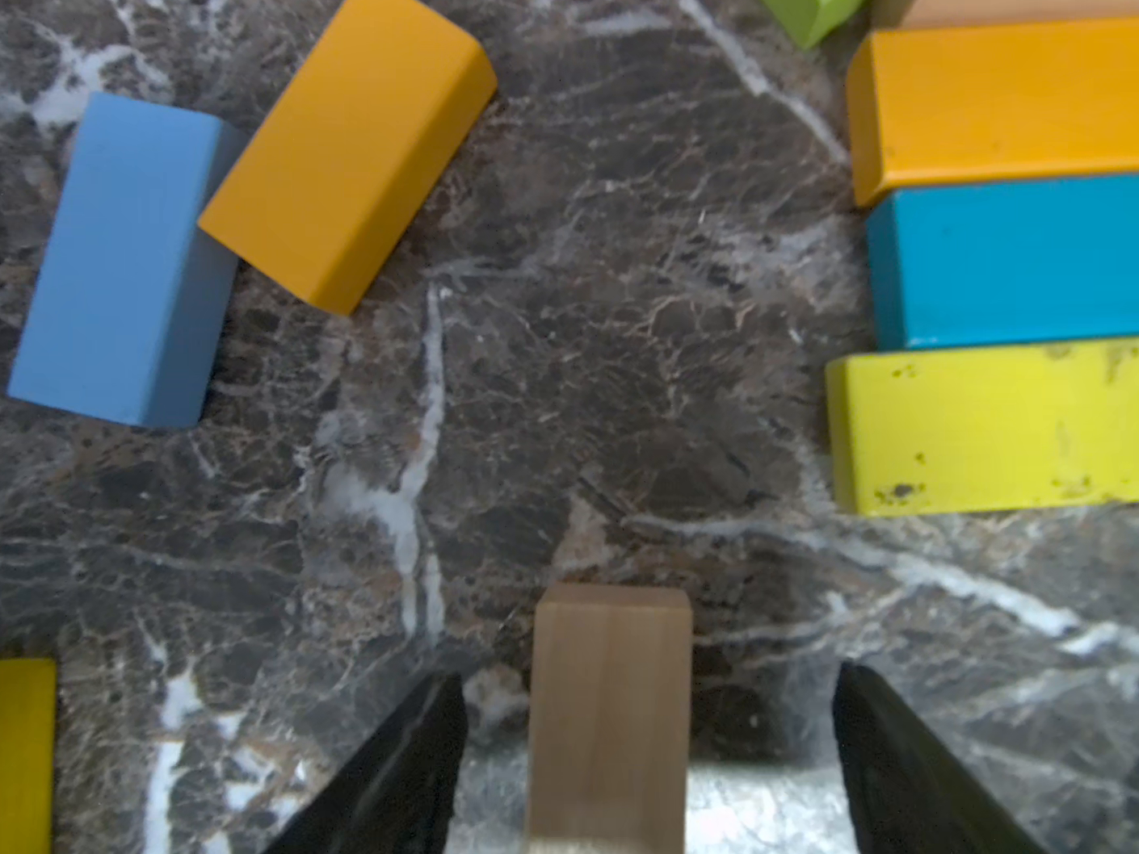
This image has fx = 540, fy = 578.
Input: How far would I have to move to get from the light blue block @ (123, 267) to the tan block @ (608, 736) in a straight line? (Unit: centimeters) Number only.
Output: 13
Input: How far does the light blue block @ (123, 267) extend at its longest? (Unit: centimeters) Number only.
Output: 6
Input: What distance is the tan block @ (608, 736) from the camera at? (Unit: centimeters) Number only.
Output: 10
